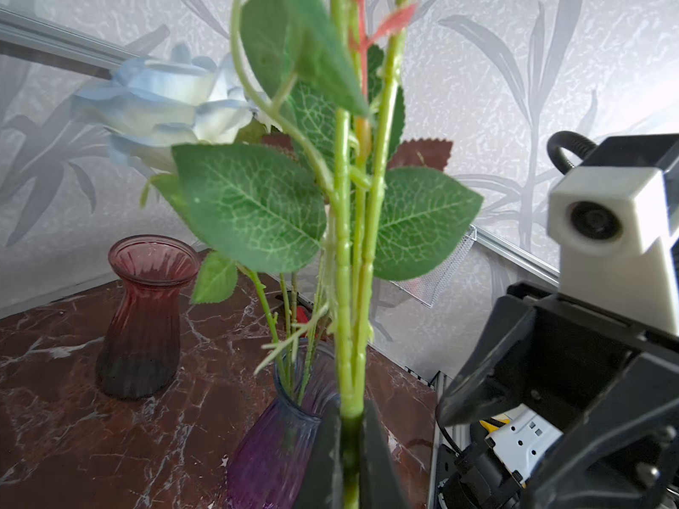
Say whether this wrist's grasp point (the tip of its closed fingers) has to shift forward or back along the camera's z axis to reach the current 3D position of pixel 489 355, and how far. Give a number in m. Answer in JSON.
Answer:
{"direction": "forward", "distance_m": 0.051}

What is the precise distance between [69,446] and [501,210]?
813 millimetres

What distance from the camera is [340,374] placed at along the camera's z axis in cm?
8.2

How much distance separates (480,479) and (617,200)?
0.465 m

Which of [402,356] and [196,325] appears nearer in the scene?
[196,325]

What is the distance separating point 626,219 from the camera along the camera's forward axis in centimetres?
10.2

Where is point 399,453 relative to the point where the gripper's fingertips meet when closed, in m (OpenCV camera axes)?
(0.110, 0.300, 0.439)

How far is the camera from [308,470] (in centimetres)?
6.5

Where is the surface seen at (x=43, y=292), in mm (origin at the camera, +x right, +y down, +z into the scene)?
(-516, 61, 523)

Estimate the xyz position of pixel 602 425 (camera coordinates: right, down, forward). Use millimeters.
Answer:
(101, 61, 104)

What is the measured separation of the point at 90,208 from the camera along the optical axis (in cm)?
53.7

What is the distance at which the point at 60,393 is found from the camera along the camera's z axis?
41.1 cm

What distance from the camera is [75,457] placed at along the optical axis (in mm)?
364

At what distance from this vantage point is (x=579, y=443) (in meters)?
0.103

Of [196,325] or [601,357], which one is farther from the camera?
[196,325]

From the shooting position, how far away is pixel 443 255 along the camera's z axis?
0.260 ft

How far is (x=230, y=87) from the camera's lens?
144mm

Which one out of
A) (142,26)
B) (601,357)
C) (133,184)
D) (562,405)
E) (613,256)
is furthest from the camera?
(133,184)

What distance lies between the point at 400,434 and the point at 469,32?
30.61 inches

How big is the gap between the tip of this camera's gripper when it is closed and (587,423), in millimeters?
94

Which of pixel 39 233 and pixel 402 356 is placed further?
pixel 402 356

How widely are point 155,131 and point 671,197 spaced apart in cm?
22.0

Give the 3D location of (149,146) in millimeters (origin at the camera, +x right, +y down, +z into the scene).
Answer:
(-85, -46, 132)

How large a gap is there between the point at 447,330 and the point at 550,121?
49.9cm

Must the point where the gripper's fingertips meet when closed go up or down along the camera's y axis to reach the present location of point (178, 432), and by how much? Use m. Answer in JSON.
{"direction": "down", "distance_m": 0.192}

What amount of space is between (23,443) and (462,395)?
20.06 inches

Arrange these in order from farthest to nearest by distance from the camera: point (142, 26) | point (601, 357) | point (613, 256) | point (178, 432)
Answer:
point (142, 26) → point (178, 432) → point (601, 357) → point (613, 256)
